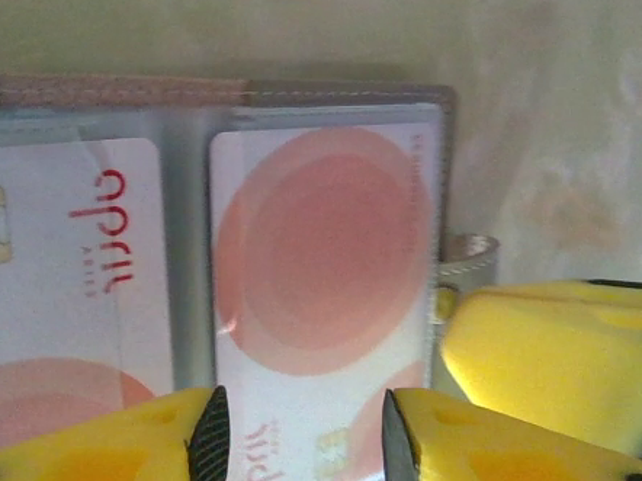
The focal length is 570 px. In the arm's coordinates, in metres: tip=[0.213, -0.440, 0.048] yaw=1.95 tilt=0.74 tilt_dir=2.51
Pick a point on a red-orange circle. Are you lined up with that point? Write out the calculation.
Red-orange circle: pixel (320, 266)
Spot straight below the gripper: (240, 339)
Offset right in the picture ≈ 0.018 m
Offset up in the picture ≈ 0.012 m
Picture right, in the arm's axes = (cos(yaw), sin(yaw)) = (cos(1.95), sin(1.95)) = (-0.370, 0.929)
Picture up, in the arm's axes = (-sin(yaw), cos(yaw)) = (-0.929, -0.370)
Move = offset right * picture right + offset up * picture up = 0.018 * (-0.370, 0.929) + 0.012 * (-0.929, -0.370) = (-0.018, 0.012) m
Goal = tip + move = (0.213, -0.440) + (-0.018, 0.012) = (0.195, -0.428) m
Distance to move = sqrt((-0.018)^2 + 0.012^2) = 0.022 m
Lined up (within 0.02 m)? 0.022 >= 0.02, so no
